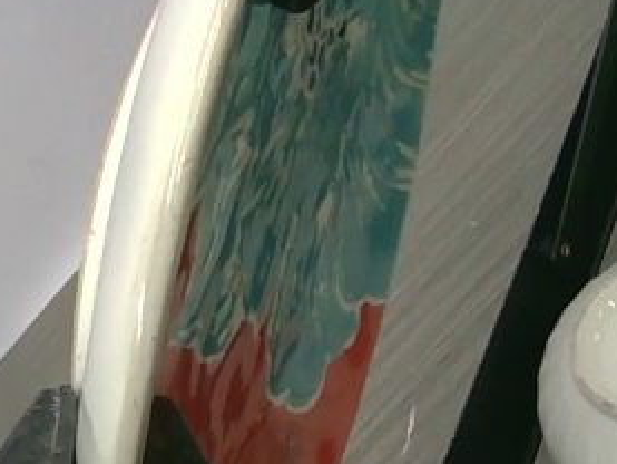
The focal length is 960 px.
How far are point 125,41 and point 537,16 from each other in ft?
0.925

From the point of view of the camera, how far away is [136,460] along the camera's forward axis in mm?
97

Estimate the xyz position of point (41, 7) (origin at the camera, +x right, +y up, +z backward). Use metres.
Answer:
(-0.184, 0.155, -0.651)

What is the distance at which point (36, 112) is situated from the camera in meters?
0.681

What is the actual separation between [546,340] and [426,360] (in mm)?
94

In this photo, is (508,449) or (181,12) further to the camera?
(508,449)

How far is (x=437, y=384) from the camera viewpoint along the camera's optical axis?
0.483 m

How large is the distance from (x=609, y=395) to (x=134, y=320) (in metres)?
0.260

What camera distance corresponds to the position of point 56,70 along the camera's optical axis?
675 millimetres

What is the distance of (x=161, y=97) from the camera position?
100mm

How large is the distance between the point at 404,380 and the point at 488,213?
0.316ft

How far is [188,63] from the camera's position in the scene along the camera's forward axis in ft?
0.329

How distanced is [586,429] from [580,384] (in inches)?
0.57

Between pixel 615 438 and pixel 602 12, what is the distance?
0.933 feet

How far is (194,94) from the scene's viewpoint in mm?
100

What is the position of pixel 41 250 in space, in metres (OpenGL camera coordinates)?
(-0.209, -0.014, -0.732)

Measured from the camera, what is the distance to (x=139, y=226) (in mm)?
98

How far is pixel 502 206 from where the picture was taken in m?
0.516

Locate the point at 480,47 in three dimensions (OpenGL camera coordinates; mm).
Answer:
(93, 103, -583)
